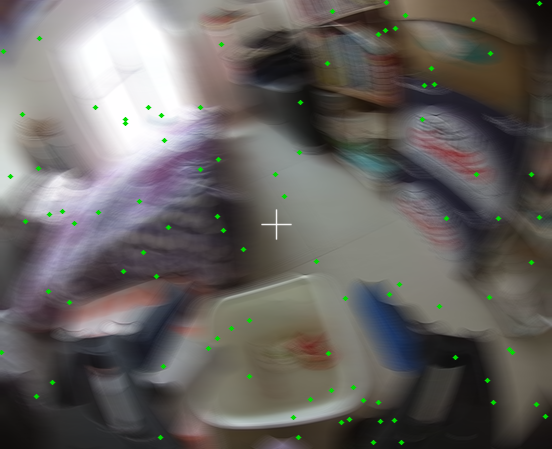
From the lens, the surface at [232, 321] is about 371 millimetres away.
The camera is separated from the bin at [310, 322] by 447 millimetres.
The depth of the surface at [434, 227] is 502 millimetres.
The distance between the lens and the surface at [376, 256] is 594 millimetres.
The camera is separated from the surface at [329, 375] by 387 millimetres.
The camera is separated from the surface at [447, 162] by 375 millimetres.
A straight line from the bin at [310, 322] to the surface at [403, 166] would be 514 millimetres long.
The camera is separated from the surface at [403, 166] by 543 millimetres.
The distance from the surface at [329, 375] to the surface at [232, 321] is 262 millimetres.
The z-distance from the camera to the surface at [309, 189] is 899 millimetres.
